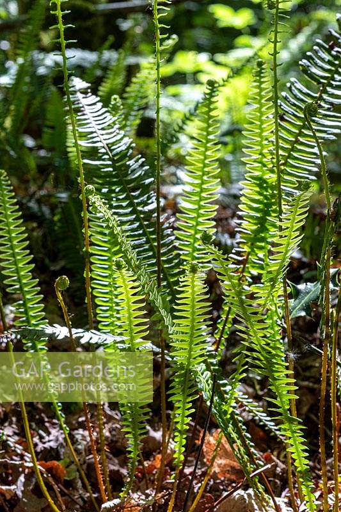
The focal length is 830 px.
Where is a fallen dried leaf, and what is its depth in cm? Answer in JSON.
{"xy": [222, 459], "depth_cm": 104.6}
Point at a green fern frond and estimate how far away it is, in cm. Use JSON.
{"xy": [270, 367], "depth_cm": 78.9}
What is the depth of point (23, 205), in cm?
137.3
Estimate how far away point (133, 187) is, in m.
0.98
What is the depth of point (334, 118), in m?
0.94
